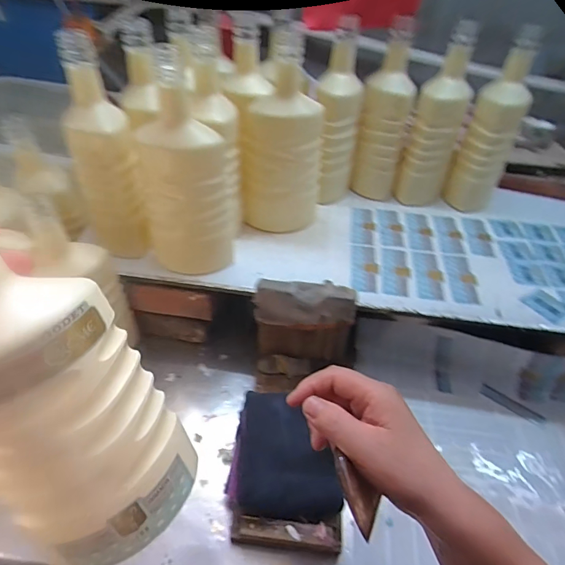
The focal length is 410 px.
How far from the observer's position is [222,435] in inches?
20.09

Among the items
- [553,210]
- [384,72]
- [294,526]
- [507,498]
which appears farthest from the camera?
[553,210]

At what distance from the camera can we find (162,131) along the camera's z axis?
42.1cm

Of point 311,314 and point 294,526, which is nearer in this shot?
point 294,526

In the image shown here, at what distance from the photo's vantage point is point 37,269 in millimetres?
434

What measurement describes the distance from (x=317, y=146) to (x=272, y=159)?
6.2cm

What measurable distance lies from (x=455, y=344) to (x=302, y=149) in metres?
0.334

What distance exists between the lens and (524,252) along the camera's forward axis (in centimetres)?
58.3

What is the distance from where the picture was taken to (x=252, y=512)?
1.358ft

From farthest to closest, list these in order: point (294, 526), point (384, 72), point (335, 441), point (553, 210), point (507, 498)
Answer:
1. point (553, 210)
2. point (384, 72)
3. point (507, 498)
4. point (294, 526)
5. point (335, 441)

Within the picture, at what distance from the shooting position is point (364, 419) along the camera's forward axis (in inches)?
11.90

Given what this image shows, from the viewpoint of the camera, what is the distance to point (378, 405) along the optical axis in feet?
0.969

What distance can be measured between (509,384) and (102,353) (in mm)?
541

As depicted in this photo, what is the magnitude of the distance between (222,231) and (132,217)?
0.112m

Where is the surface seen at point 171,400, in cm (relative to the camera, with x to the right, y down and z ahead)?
(-14.9, 15.8, 54.9)

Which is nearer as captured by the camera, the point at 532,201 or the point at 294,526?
the point at 294,526

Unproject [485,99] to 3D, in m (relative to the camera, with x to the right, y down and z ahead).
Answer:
(0.286, -0.258, 0.575)

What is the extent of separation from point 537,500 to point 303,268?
39.2 cm

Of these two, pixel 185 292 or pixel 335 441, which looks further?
pixel 185 292

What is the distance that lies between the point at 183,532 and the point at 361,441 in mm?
266

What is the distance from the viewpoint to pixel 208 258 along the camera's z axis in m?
0.532

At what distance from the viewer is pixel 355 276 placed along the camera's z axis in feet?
1.758

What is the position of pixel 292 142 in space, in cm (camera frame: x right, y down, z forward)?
(1.2, -17.9, 52.1)
